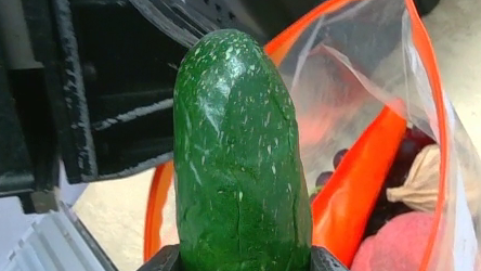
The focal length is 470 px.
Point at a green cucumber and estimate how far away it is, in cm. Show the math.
Position in the image: (241, 157)
Endpoints: (176, 216), (310, 209)
Size in pixels = √((310 - 176)² + (216 - 209)²) = 134 px
Actual size ≈ 3.6 cm
Depth = focal length × actual size / size in pixels = 470 × 3.6 / 134 = 12.6 cm
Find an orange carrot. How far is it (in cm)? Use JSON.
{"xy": [354, 191], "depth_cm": 28.8}
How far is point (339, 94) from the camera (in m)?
0.255
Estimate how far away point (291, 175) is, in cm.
12.2
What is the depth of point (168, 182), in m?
0.188
